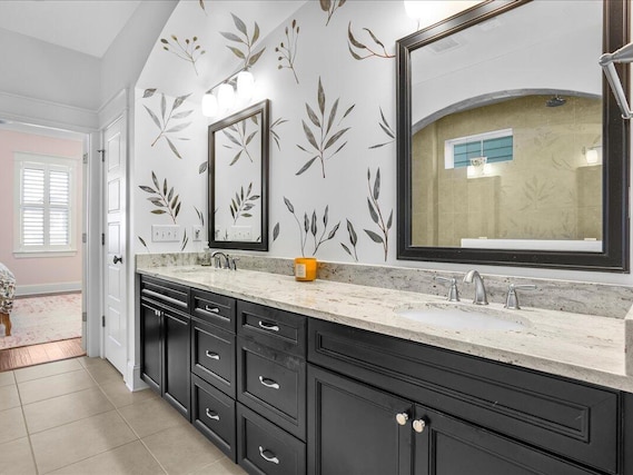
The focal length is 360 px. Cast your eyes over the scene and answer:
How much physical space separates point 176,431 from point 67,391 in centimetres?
108

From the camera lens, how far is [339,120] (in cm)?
198

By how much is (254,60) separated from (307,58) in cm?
58

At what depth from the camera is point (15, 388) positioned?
2531 millimetres

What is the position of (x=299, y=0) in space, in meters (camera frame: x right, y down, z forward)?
(-0.10, -1.41, 2.17)

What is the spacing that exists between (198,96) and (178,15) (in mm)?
695

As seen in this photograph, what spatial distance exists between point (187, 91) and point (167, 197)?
851mm

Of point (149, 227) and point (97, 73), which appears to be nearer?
point (149, 227)

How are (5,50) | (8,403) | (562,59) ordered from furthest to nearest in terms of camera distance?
(5,50)
(8,403)
(562,59)

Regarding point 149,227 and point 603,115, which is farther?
point 149,227

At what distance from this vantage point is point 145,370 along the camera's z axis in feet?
8.29

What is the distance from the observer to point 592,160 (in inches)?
47.9

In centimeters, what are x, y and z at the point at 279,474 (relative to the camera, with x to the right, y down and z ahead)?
(-15, 94, 144)

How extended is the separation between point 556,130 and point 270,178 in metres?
1.60

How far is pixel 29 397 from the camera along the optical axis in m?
2.40

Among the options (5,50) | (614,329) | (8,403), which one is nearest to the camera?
(614,329)

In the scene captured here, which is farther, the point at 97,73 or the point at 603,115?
the point at 97,73

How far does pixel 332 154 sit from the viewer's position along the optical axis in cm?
202

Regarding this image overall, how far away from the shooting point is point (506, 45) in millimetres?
1404

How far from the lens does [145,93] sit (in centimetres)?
263

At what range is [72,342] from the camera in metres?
3.60

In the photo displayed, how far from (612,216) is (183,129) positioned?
272 centimetres

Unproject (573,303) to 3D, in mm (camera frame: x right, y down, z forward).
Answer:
(841, 215, 1230)
